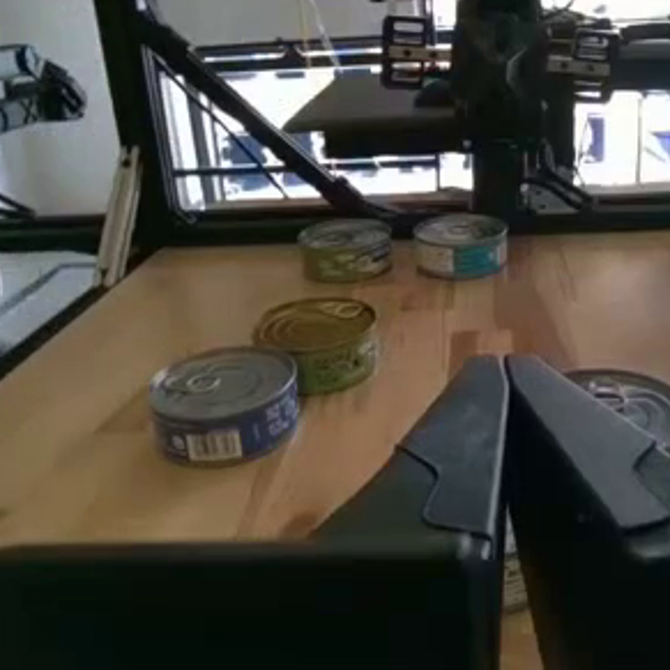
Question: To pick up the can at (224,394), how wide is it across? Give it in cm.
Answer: 8.0

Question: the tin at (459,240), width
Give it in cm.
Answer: 8.1

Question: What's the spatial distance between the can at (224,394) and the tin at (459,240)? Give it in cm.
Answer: 29.3

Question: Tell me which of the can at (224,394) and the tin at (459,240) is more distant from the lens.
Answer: tin

